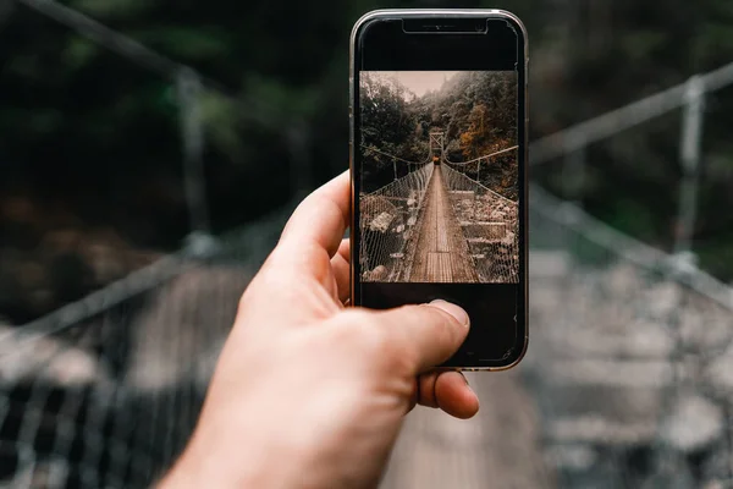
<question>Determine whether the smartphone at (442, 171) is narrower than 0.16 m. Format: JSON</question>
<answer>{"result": true}</answer>
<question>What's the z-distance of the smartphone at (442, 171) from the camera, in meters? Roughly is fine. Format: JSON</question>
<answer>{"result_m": 0.43}</answer>
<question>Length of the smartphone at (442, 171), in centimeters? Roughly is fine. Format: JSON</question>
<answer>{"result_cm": 15}</answer>
